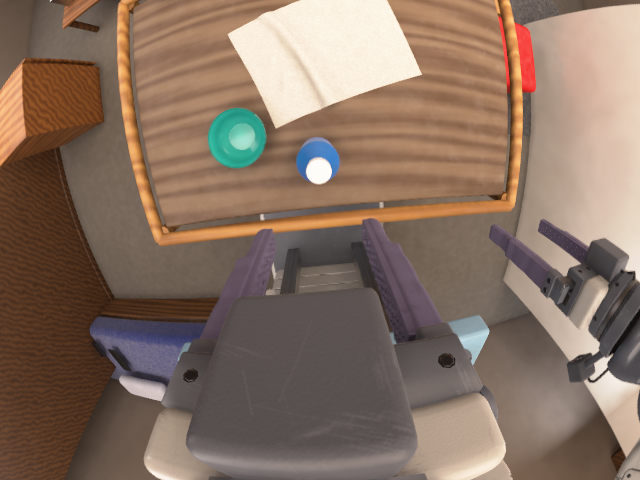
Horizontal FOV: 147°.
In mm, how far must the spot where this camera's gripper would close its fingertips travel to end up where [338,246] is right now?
1004

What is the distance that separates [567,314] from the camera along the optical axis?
0.421ft

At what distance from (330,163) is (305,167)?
38 millimetres

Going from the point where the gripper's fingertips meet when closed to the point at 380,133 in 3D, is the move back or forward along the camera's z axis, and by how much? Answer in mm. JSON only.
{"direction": "forward", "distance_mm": 333}

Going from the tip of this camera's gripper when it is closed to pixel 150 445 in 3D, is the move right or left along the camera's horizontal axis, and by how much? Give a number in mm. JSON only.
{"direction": "left", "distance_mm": 38}

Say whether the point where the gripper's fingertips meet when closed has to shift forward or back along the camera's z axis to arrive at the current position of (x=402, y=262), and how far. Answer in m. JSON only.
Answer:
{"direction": "back", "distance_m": 0.057}

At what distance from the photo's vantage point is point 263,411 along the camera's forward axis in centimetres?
2.7

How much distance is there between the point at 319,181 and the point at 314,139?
0.143m

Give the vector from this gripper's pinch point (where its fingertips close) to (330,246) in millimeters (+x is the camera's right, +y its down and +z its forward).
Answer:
(50, 34, 999)

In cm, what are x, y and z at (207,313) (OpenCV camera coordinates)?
(-70.7, 46.2, 141.8)

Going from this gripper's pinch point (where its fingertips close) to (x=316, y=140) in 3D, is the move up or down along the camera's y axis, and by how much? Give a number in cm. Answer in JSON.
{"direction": "up", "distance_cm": 16.3}

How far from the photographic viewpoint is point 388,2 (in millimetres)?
357

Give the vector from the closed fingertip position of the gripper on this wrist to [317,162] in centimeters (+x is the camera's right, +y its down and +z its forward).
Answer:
(-0.2, -9.8, 14.9)

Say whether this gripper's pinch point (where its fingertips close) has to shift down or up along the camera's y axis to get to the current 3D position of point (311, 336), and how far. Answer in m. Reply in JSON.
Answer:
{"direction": "down", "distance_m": 0.020}

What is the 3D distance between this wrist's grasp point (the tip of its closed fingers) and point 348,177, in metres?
0.407

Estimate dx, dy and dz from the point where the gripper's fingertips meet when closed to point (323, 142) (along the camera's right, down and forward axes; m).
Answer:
(0.007, -0.153, 0.212)

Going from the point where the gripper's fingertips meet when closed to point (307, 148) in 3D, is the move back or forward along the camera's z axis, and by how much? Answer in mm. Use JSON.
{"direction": "forward", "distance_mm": 204}

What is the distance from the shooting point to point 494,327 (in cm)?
179.8

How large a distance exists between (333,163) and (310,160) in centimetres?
4.0

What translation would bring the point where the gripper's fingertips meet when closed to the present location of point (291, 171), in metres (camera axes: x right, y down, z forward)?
(-0.062, -0.148, 0.368)
